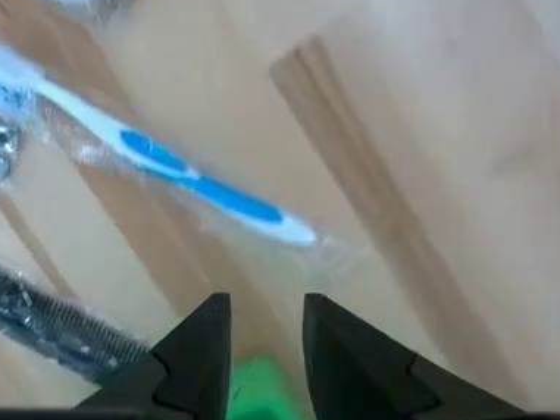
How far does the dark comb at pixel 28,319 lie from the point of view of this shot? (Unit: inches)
8.4 in.
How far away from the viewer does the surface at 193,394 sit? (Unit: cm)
6.0 cm.
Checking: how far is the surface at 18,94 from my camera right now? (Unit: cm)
18.0 cm.
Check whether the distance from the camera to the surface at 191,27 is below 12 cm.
No.
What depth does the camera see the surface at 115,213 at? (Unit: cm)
20.2 cm.
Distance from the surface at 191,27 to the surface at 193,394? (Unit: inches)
6.3 in.
